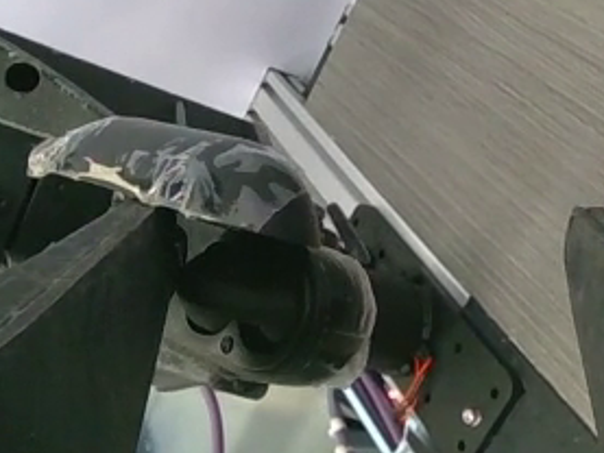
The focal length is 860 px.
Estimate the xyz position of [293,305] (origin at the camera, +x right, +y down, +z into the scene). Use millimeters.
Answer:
(-1, 13, 143)

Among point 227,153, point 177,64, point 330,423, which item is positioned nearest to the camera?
point 227,153

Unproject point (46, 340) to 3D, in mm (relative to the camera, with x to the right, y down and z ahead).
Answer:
(-28, 12, 100)

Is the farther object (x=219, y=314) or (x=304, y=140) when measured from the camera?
(x=304, y=140)

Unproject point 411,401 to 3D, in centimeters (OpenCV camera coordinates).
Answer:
(6.9, 10.9, 54.6)

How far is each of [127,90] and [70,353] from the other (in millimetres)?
118

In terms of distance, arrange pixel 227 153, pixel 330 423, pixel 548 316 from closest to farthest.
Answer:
pixel 227 153, pixel 548 316, pixel 330 423

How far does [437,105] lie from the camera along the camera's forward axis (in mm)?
581

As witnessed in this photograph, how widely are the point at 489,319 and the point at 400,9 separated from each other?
0.829 feet

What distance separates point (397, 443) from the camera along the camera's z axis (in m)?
0.57

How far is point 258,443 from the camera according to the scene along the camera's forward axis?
2.293 feet

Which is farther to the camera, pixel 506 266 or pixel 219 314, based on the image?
pixel 506 266

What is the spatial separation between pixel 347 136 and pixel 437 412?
9.13 inches

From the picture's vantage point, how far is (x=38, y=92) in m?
0.20

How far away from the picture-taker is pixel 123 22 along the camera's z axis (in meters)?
0.70

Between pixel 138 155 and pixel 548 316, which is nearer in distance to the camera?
pixel 138 155

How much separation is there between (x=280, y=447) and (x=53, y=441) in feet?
1.92

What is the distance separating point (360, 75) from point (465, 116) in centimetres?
13.0

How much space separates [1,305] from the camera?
0.10 meters

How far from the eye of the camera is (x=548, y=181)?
0.49m

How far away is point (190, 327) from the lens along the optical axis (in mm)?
157

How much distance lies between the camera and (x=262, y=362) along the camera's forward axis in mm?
149
